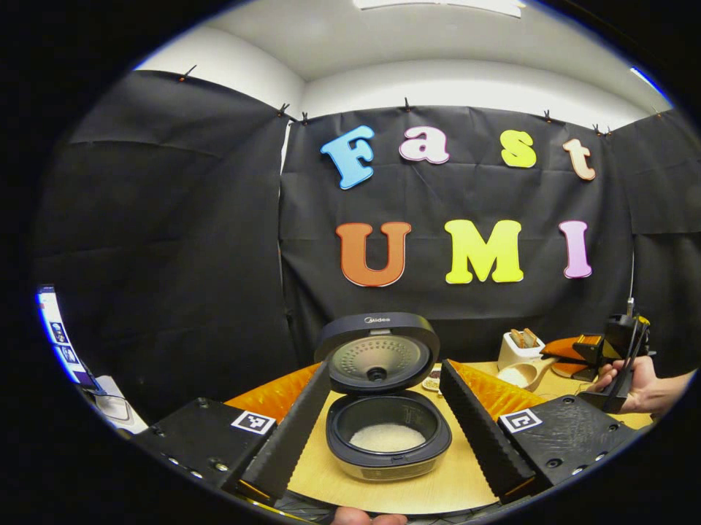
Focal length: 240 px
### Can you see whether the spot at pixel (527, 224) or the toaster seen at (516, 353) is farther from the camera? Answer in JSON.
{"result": "spot at pixel (527, 224)"}

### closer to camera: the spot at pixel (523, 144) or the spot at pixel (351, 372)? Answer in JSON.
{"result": "spot at pixel (351, 372)"}

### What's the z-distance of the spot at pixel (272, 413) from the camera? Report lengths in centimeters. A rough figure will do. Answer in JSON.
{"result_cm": 8}

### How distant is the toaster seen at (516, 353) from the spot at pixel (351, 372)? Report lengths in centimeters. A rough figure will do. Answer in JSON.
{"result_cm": 50}

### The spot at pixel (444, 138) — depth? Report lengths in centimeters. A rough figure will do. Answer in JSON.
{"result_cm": 88}

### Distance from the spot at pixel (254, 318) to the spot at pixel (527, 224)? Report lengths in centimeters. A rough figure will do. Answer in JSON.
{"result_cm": 127}

